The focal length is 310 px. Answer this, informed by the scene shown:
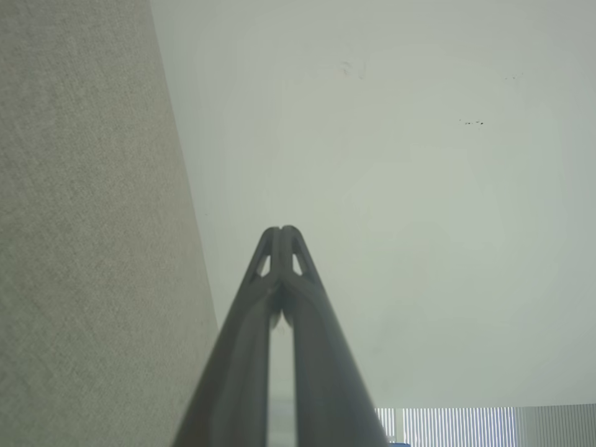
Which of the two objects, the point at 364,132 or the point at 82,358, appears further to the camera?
the point at 364,132

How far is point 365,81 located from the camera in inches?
20.67

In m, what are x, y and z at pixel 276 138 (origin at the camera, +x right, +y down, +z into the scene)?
(-0.042, -0.163, 0.580)

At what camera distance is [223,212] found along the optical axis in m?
0.677

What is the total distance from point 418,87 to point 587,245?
64.1cm

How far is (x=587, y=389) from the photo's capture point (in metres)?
0.941

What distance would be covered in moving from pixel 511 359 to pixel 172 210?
1057 millimetres

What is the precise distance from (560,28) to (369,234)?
50.6 centimetres

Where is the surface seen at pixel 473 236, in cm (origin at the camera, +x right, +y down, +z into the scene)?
(42.1, 3.0, 73.7)

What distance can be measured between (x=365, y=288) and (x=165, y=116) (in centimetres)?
67.9

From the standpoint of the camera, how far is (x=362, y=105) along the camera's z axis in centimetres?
54.8

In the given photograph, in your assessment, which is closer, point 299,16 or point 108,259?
point 108,259

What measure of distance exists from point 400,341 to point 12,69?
3.280ft

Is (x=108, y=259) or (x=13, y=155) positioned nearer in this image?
(x=13, y=155)

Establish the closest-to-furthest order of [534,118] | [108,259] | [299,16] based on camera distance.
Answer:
[108,259] < [299,16] < [534,118]

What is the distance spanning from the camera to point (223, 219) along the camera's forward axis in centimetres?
68.9

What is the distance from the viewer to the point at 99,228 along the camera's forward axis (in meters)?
0.211

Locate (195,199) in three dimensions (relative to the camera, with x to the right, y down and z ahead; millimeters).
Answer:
(-222, -52, 652)

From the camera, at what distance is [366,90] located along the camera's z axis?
0.534 meters

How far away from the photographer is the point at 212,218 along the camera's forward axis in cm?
68.6

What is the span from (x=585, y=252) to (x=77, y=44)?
3.526 ft

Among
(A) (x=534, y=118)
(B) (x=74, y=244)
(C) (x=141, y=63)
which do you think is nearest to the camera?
(B) (x=74, y=244)

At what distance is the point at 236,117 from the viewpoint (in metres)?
0.554
